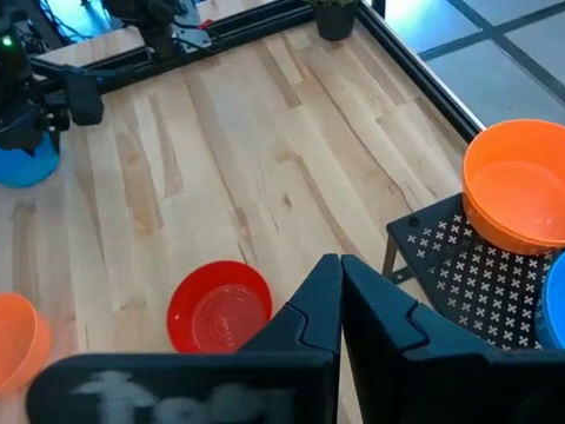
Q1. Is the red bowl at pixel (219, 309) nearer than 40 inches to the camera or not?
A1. yes

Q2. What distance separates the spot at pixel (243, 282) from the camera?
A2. The estimated depth of the spot at pixel (243, 282) from the camera is 467 millimeters.

